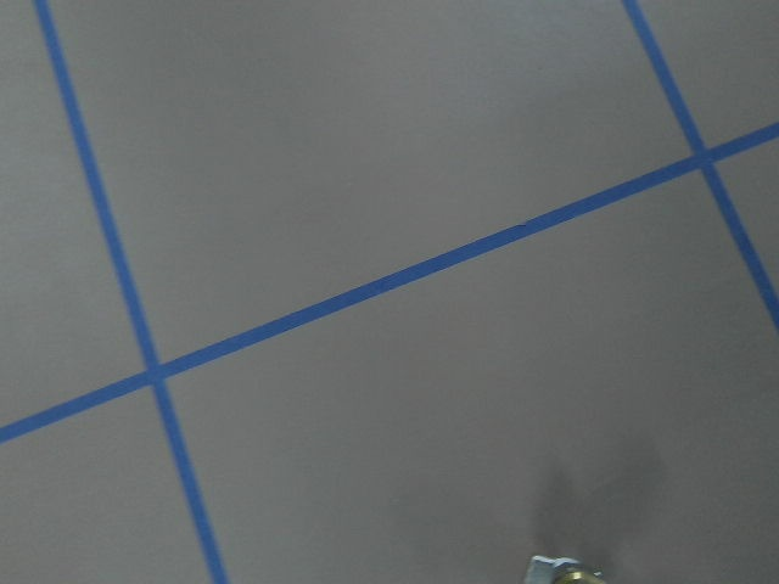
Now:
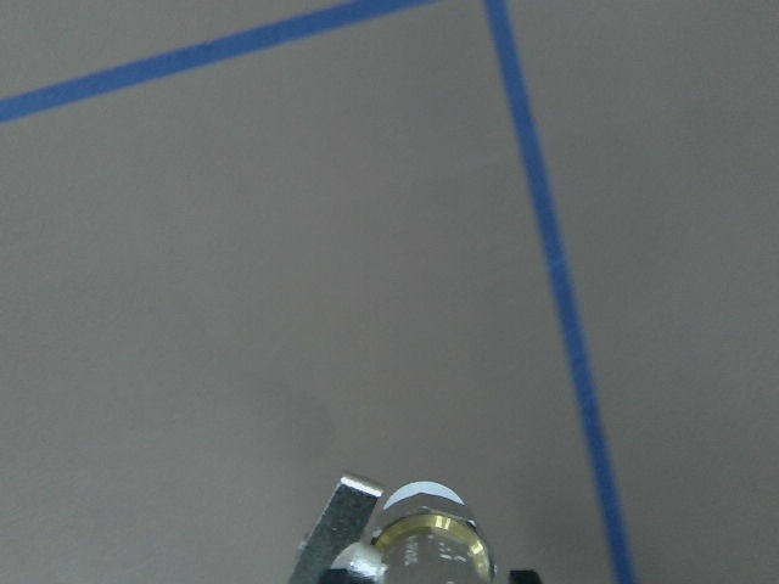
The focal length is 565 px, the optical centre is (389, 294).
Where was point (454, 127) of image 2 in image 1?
[717, 240]
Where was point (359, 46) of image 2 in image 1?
[642, 195]
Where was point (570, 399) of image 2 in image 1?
out of view
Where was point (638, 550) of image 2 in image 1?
out of view
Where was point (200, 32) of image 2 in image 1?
[533, 201]
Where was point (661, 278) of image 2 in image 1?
out of view
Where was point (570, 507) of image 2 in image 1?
out of view
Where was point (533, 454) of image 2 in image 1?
out of view
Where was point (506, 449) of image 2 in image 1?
out of view
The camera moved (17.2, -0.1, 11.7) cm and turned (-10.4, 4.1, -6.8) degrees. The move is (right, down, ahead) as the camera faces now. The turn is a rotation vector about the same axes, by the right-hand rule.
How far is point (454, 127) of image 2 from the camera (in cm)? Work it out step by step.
Match in image 1: (717, 240)
Lens distortion: small
Without the rotation = (717, 240) rotated by (10.4, -4.1, 6.8) degrees = (683, 175)
Shift in x = 683 - 454 = 229 px
Pixels from centre = 683 - 389 = 294 px
Depth = (focal length · move right - pixels from centre · move ahead) / shift = (565 · 17.2 - 294 · 11.7) / 229 = (9718 - 3439.8) / 229 = 6278.2 / 229 = 27.4 cm
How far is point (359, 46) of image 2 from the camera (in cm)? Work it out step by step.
Match in image 1: (642, 195)
Lens distortion: small
Without the rotation = (642, 195) rotated by (10.4, -4.1, 6.8) degrees = (621, 119)
Shift in x = 621 - 359 = 262 px
Pixels from centre = 621 - 389 = 232 px
Depth = (focal length · move right - pixels from centre · move ahead) / shift = (565 · 17.2 - 232 · 11.7) / 262 = (9718 - 2714.4) / 262 = 7003.6 / 262 = 26.7 cm
